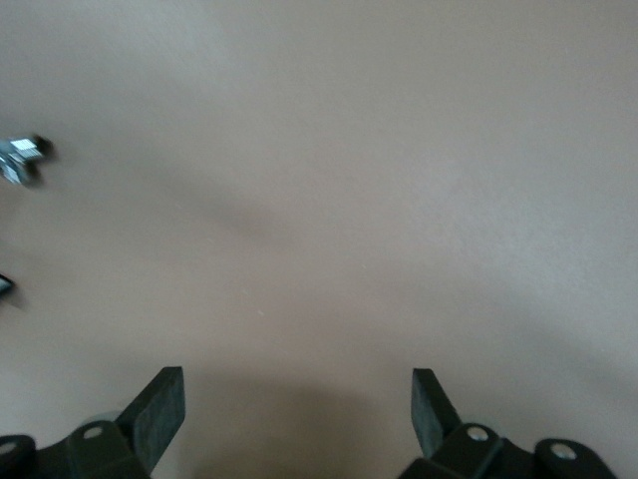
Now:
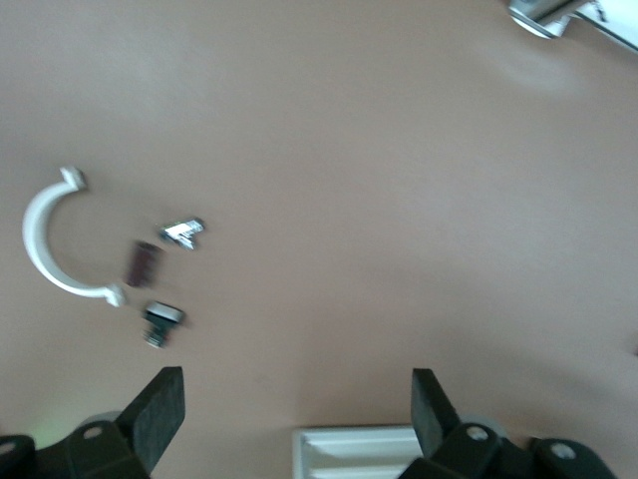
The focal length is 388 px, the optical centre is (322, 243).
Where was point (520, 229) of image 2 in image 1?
[568, 229]
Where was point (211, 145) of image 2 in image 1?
[68, 14]
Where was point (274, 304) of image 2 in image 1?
[154, 292]
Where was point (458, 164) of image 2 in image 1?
[478, 104]
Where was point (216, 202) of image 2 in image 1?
[73, 114]
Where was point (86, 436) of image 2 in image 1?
on the gripper
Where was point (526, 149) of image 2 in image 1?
[601, 93]
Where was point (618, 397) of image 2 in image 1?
out of view
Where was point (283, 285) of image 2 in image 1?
[170, 265]
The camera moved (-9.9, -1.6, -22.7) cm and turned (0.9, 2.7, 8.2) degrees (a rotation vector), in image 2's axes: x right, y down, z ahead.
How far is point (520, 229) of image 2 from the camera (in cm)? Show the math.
Match in image 1: (568, 229)
Lens distortion: small
Without the rotation = (568, 229) rotated by (-0.9, -2.7, -8.2) degrees = (539, 203)
Disparity in y = 203 − 229 = -26 px
Pixels from centre = 203 − 243 = -40 px
Depth = (focal length × move down − pixels from centre × move ahead) / disparity = (388 × (-1.6) − (-40) × (-22.7)) / (-26) = (-620.8 − 908) / (-26) = -1528.8 / (-26) = 58.8 cm
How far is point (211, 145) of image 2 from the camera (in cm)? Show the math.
Match in image 1: (68, 14)
Lens distortion: small
Without the rotation = (68, 14) rotated by (-0.9, -2.7, -8.2) degrees = (12, 55)
Disparity in x = 12 − 211 = -199 px
Pixels from centre = 12 − 322 = -310 px
Depth = (focal length × move right − pixels from centre × move ahead) / disparity = (388 × (-9.9) − (-310) × (-22.7)) / (-199) = (-3841.2 − 7037) / (-199) = -10878.2 / (-199) = 54.7 cm
